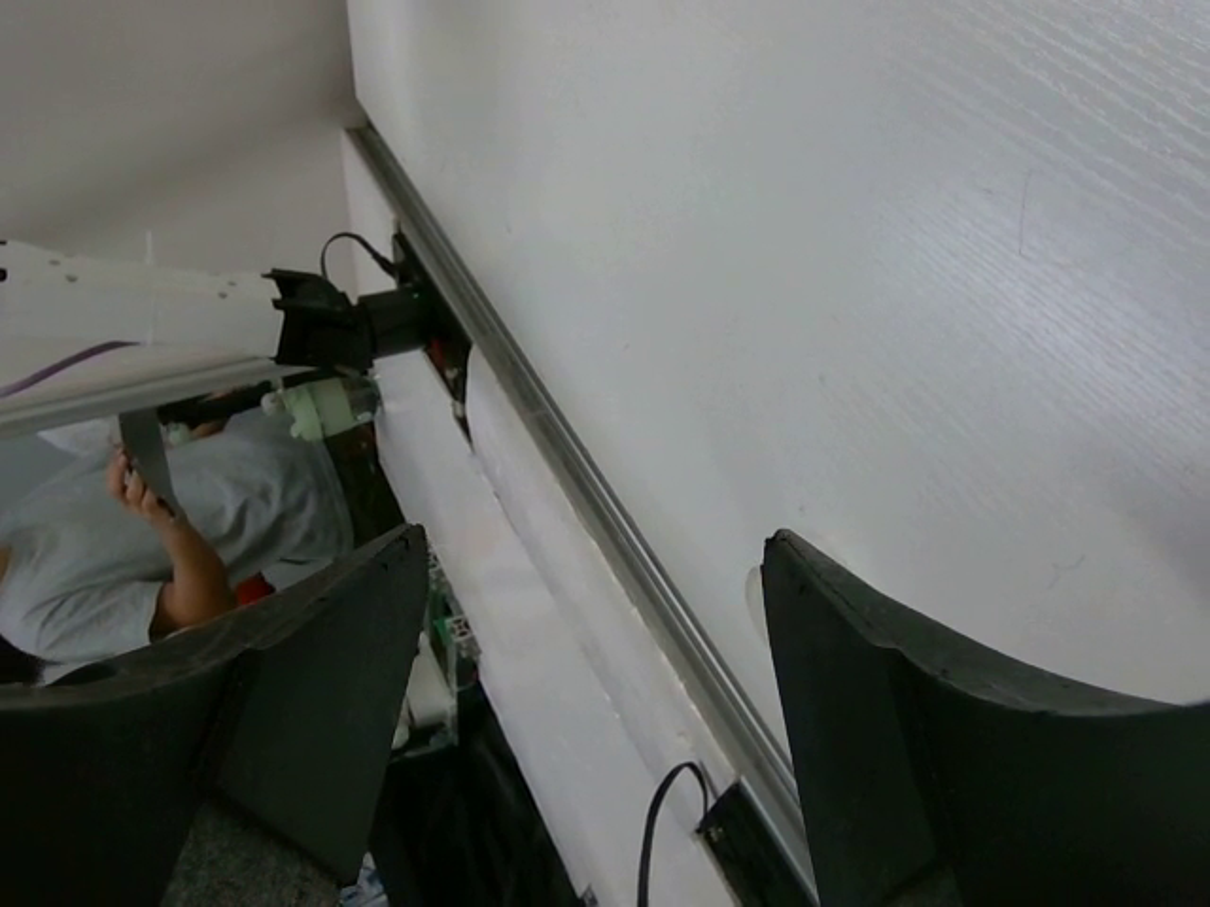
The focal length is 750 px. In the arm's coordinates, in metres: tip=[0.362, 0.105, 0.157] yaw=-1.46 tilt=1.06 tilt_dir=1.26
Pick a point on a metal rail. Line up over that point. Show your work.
Metal rail: at (762, 764)
Going straight down, the gripper lands at: (1027, 389)
Error right in the image ≈ -0.089 m
Error up in the image ≈ -0.265 m
Image right, in the arm's axes = (cos(yaw), sin(yaw)) = (cos(-1.46), sin(-1.46)) = (0.111, -0.994)
Image up, in the arm's axes = (-sin(yaw), cos(yaw)) = (0.994, 0.111)
Move = error right × image right + error up × image up = -0.089 × (0.111, -0.994) + (-0.265) × (0.994, 0.111) = (-0.273, 0.059) m
Goal = tip + move = (0.362, 0.105) + (-0.273, 0.059) = (0.089, 0.164) m
Distance to move = √((-0.273)² + 0.059²) = 0.279 m
Lined up to begin with (within 0.02 m)? 0.279 ≥ 0.02, so no
